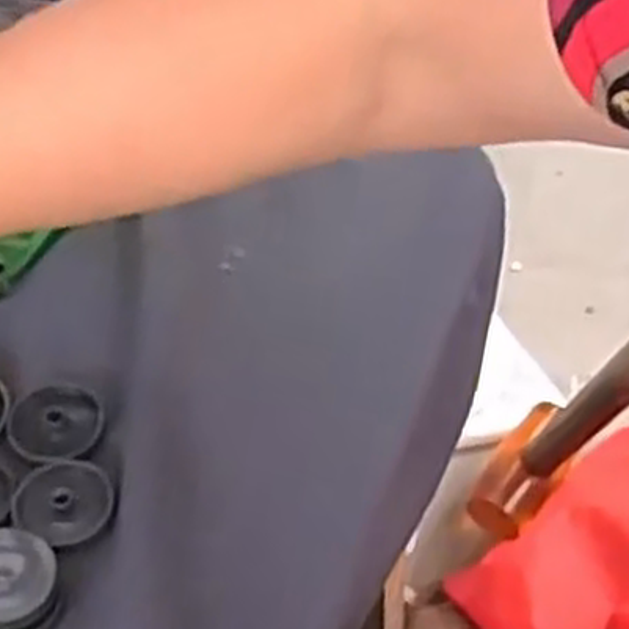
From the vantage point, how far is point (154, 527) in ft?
1.324

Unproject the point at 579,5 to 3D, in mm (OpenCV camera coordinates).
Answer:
(62, -71, 285)

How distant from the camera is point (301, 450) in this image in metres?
0.440

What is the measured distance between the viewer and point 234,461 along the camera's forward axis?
0.429 m

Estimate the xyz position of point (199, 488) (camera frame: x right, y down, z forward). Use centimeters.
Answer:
(-4.1, 6.2, 42.0)

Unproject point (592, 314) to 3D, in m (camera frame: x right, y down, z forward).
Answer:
(0.251, 0.001, 1.072)

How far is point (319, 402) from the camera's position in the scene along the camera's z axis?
452 mm

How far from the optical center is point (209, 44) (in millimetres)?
336

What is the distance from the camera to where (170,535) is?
404 millimetres

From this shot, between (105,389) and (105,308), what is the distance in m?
0.036

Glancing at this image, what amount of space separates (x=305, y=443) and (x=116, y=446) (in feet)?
0.229

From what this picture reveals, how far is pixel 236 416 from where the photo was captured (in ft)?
1.445

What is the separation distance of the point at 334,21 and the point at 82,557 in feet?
0.622

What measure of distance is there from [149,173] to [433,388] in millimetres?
166

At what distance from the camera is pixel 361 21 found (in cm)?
33.4

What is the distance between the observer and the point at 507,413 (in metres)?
1.002

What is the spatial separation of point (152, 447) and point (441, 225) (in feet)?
0.517
